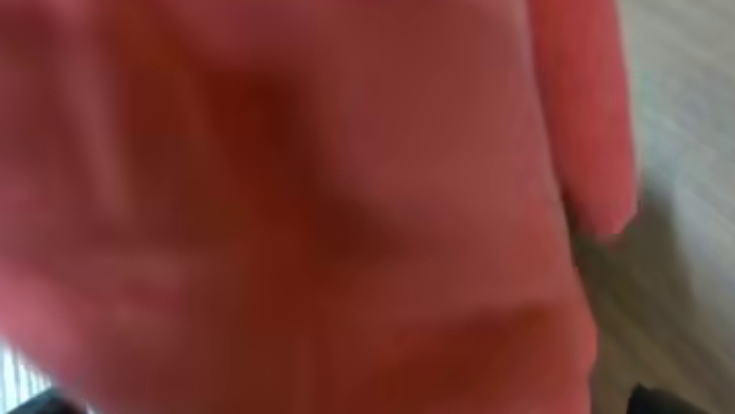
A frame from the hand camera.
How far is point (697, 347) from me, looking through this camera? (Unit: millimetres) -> 269 millimetres.
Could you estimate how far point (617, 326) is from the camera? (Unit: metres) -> 0.284 metres.
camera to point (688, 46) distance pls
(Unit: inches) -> 13.9 inches.
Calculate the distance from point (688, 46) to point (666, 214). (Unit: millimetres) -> 110 millimetres.
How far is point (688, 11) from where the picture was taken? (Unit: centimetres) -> 36.6 centimetres.
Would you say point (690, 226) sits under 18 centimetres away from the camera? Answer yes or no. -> No.
